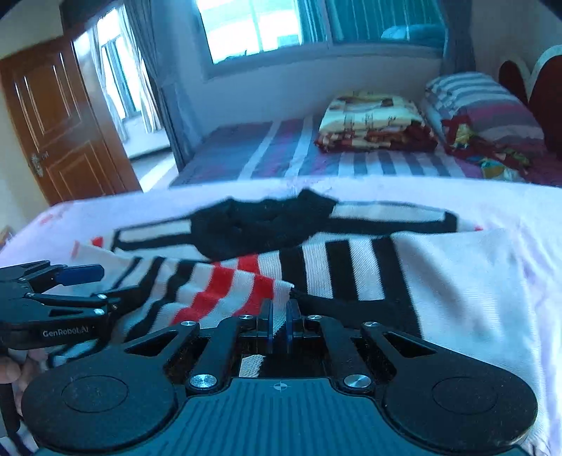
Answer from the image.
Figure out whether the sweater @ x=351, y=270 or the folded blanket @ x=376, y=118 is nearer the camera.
the sweater
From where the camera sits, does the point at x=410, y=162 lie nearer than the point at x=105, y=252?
no
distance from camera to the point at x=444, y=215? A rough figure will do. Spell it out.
twenty-one centimetres
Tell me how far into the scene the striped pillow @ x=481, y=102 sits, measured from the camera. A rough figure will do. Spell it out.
seventy-three centimetres
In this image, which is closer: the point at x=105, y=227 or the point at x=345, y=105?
the point at x=105, y=227
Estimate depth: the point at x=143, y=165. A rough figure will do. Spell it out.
two hundred ninety-eight centimetres
